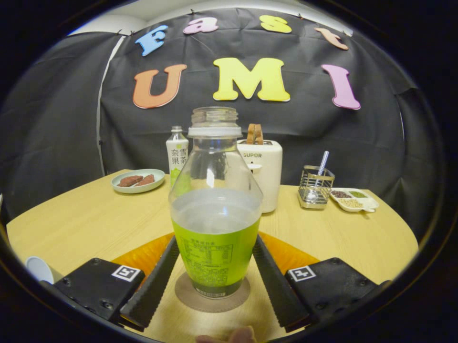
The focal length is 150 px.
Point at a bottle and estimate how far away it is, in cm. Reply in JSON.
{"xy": [216, 193], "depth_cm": 9.1}
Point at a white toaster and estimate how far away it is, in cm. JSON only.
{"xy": [263, 156], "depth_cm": 28.9}
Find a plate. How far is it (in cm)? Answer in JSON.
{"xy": [131, 189], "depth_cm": 40.5}
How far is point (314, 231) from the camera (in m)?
0.246
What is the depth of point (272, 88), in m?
0.509
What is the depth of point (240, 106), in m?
0.567
